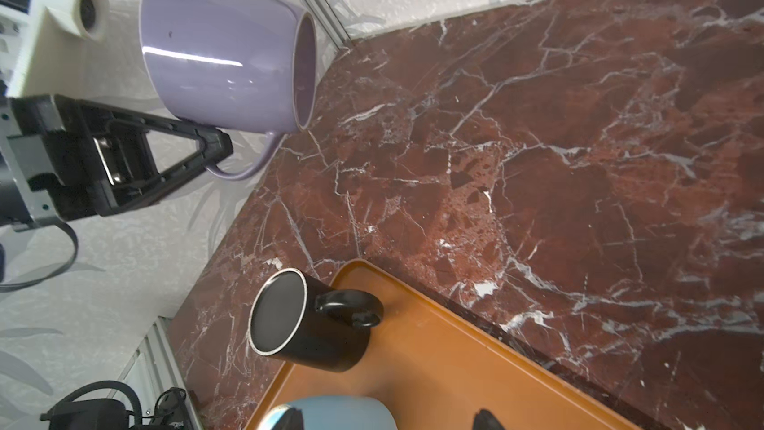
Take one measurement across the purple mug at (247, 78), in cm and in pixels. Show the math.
True size: about 10.7 cm
Edges: (151, 78), (314, 78)
Size in the image = 314 - 151 = 163 px
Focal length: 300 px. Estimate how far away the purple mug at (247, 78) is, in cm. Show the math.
Depth = focal length * true size / size in the image = 300 * 10.7 / 163 = 19.7 cm
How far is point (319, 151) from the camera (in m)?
0.561
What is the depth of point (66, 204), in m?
0.180
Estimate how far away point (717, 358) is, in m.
0.189
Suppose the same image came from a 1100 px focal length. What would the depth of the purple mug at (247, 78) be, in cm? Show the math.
Depth = focal length * true size / size in the image = 1100 * 10.7 / 163 = 72.2 cm
